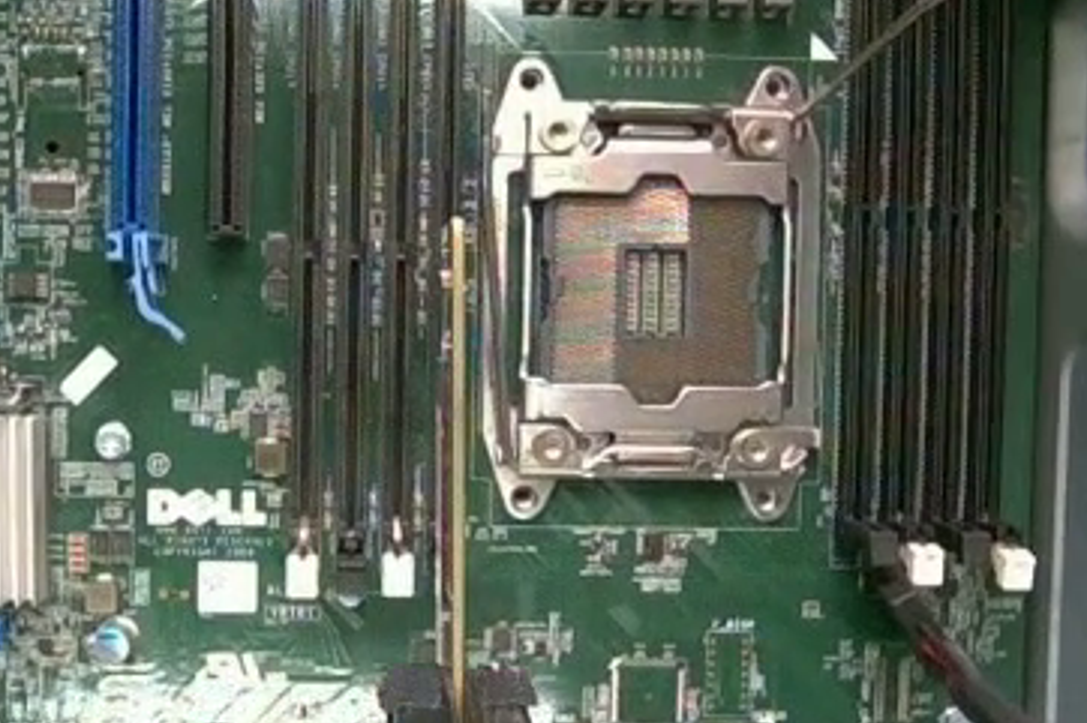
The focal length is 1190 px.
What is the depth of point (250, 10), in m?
0.262
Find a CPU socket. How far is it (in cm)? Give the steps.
Pixel: (650, 289)
Endpoints: (649, 477), (654, 102)
Span in pixels = √((654 - 649)² + (477 - 102)²) = 375 px
Physical span ≈ 8.4 cm
Depth = focal length · physical span / span in pixels = 1190 · 8.4 / 375 = 26.7 cm
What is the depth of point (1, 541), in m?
0.261
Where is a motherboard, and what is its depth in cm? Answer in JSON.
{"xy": [370, 280], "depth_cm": 26.6}
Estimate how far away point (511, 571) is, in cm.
27.1
